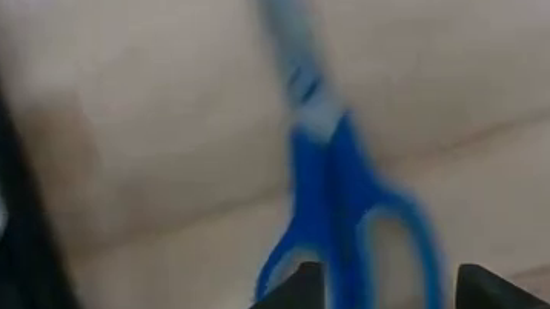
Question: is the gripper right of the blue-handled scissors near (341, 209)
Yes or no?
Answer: Yes.

